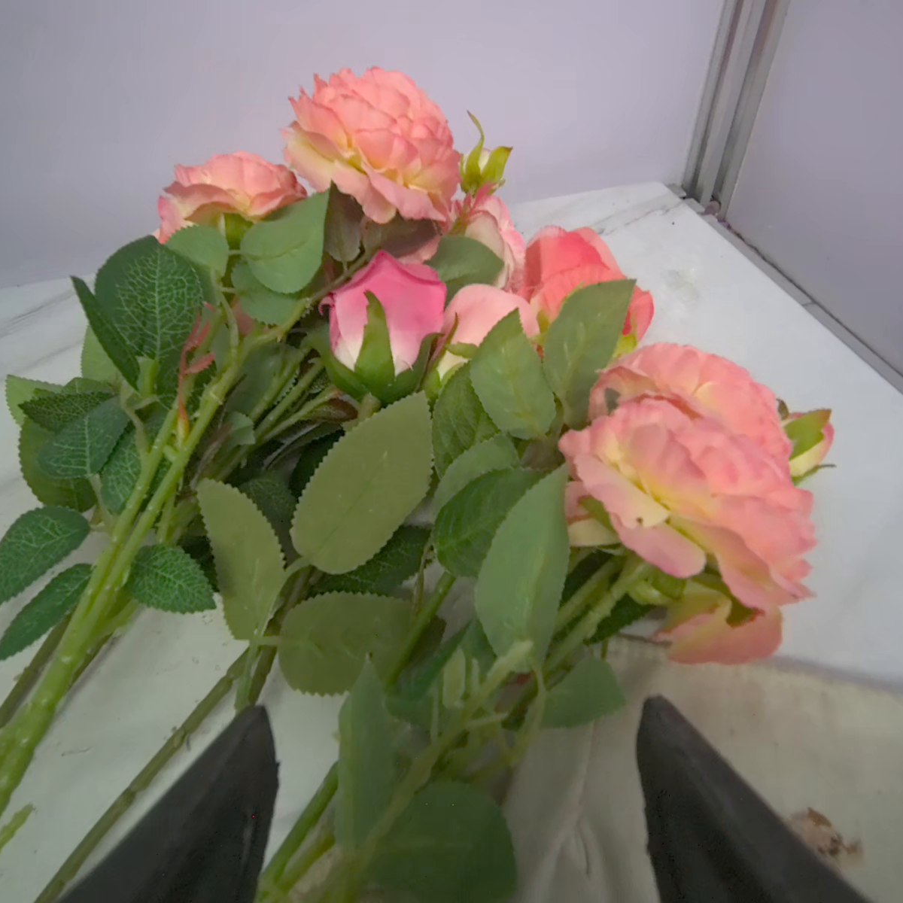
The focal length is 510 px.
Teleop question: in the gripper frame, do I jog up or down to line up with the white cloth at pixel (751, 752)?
It's down.
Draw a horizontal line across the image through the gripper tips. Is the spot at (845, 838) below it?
Yes.
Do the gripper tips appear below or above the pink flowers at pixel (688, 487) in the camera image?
In the camera image, the gripper tips are below the pink flowers at pixel (688, 487).
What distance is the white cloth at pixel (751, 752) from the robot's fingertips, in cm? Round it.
That's about 10 centimetres.
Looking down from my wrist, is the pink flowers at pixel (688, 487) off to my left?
No
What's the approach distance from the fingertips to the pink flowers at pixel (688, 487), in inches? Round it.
The pink flowers at pixel (688, 487): 2 inches.
